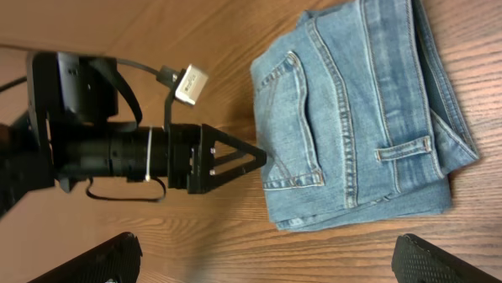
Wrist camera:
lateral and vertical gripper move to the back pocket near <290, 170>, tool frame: 2.5 centimetres right and 7.6 centimetres down
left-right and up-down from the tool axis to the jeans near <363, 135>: 9.0 centimetres right and 2.5 centimetres down
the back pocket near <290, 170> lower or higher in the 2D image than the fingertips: higher
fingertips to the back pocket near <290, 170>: 20.6 centimetres
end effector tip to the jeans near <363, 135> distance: 19.2 centimetres
